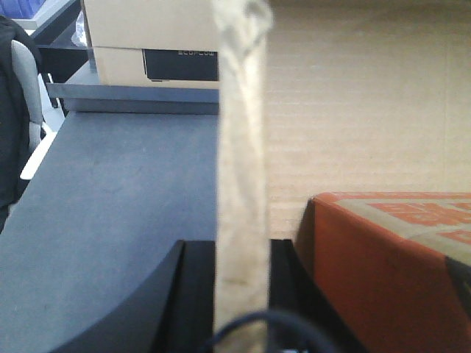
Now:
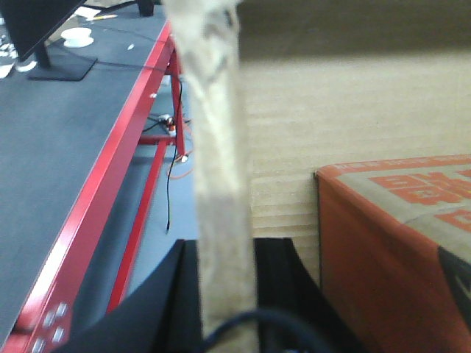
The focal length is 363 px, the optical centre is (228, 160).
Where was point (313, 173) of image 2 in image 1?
[309, 201]
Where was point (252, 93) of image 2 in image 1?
hidden
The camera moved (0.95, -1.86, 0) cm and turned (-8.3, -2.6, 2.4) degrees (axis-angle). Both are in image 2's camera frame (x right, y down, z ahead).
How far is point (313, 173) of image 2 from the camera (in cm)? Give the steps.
Match in image 1: (309, 201)
Lens distortion: small
With the camera's turn undone = (309, 201) rotated by (8.3, 2.6, -2.4) degrees = (327, 145)
Disparity in y = 145 - 173 = -28 px
Pixels from centre = 145 - 160 = -15 px
Depth = (focal length * move down - pixels from centre * move ahead) / disparity = (363 * (-1.86) - (-15) * 0) / (-28) = (-675.18 - 0) / (-28) = -675.18 / (-28) = 24.1 cm
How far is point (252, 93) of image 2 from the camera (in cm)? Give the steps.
Match in image 1: hidden, so can't triangulate
Estimated depth: about 23.4 cm
